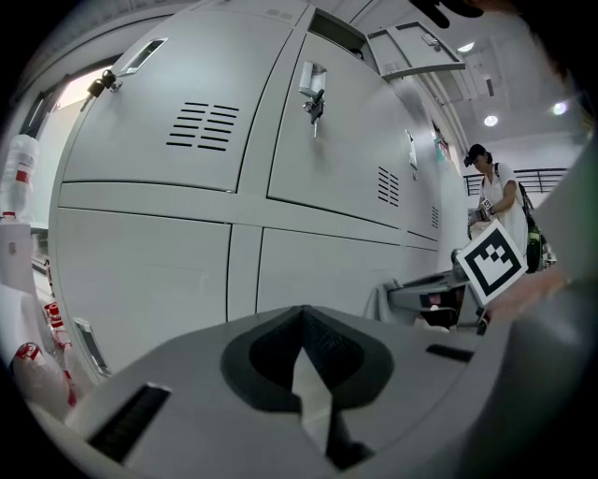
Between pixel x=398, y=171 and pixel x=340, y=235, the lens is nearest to pixel x=340, y=235.
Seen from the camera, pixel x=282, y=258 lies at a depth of 15.0 cm.
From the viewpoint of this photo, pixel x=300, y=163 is 15.3 cm away.
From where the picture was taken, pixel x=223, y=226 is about 12.5 cm away.
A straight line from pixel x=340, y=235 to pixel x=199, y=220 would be 16.2 cm long.
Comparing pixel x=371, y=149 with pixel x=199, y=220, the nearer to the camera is pixel x=199, y=220.
